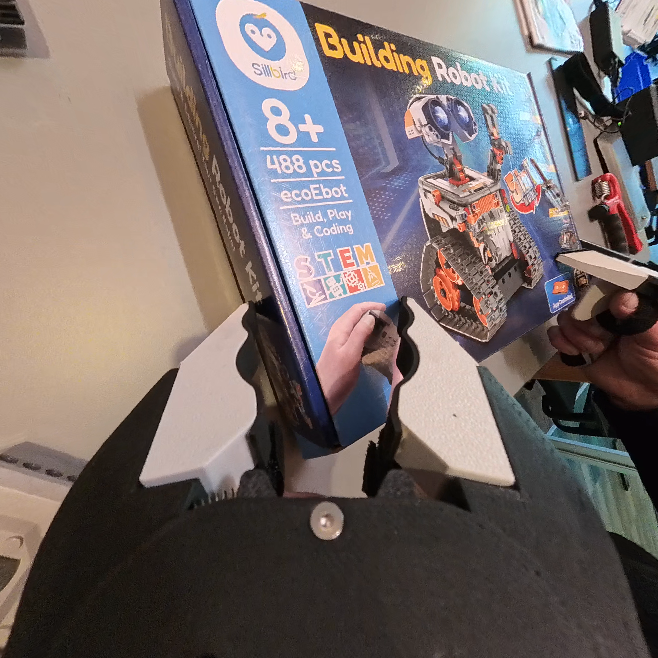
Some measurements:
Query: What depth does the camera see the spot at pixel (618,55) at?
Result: 542 millimetres
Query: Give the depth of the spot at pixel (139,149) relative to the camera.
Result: 158 millimetres
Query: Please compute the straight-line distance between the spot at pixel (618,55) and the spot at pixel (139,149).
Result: 890 millimetres
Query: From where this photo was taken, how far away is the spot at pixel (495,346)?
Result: 188 millimetres
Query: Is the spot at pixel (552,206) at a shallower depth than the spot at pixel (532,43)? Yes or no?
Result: yes
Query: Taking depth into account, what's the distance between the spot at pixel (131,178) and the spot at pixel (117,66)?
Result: 64 millimetres
